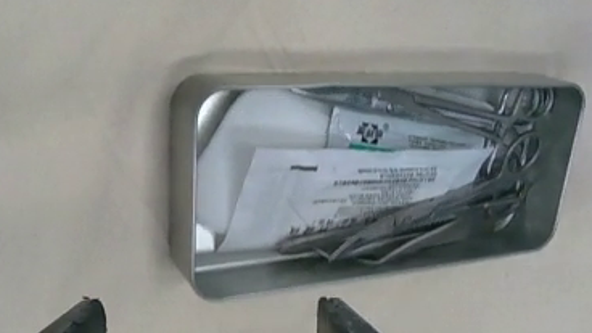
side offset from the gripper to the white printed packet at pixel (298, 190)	right: 3.1cm
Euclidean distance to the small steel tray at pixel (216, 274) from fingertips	12.7cm
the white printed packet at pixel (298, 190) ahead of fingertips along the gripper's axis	10.6cm
